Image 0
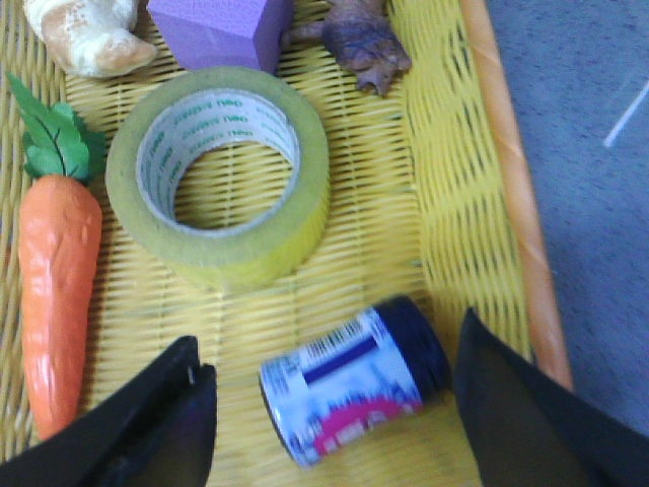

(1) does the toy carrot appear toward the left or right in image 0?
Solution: left
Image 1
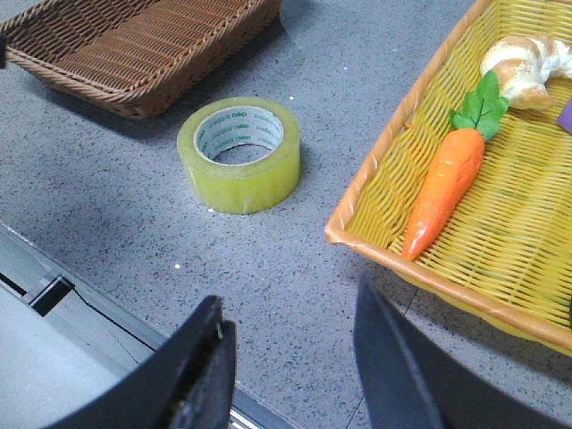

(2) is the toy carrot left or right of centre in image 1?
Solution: right
